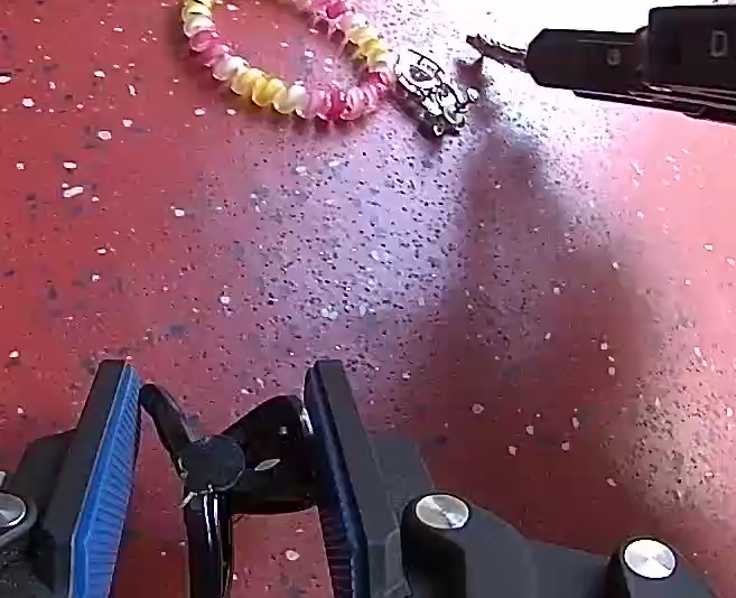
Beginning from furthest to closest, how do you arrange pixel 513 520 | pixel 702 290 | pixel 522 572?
pixel 702 290
pixel 513 520
pixel 522 572

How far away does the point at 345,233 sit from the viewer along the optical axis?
18.1cm

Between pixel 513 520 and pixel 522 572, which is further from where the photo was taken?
pixel 513 520

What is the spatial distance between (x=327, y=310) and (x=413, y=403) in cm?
3.1

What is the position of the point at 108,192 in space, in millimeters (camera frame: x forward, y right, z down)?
(160, -63, -26)

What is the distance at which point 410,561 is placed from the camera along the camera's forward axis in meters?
0.08

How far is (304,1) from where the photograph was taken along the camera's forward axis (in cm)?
21.8

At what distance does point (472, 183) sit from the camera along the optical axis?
8.20 inches

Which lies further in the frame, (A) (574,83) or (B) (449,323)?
(A) (574,83)

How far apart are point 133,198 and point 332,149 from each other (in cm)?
6.0

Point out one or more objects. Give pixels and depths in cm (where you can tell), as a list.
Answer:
- black clip (216, 479): 11.0 cm
- beaded bracelet (283, 43)

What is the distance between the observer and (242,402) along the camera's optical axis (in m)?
0.15

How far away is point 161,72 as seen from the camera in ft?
0.61

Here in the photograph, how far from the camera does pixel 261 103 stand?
0.19 metres

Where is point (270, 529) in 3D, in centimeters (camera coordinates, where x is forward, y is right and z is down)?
(13.7, -1.8, 4.8)

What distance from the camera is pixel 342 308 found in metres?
0.17

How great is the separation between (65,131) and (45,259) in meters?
0.04

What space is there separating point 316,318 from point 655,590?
4.34 inches
